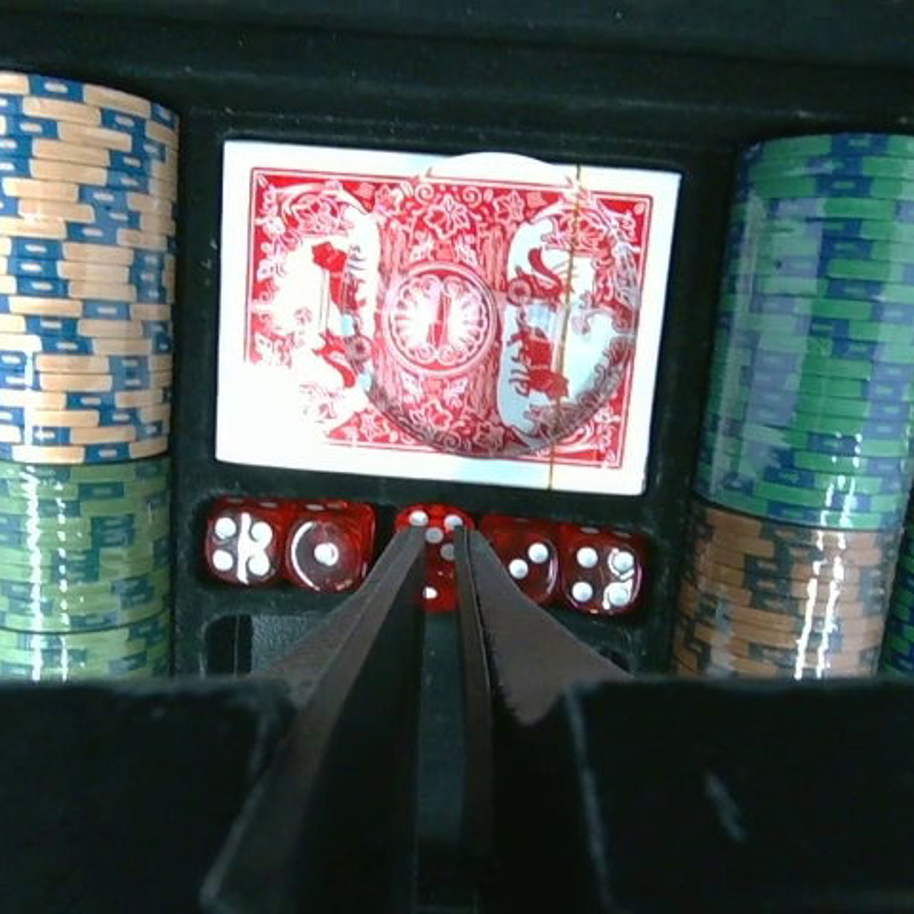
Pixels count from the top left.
* **est. distance the red die at x=600, y=560 to the red dice at x=330, y=543:** 6 centimeters
* **width across the red dice at x=330, y=543:** 2 centimeters
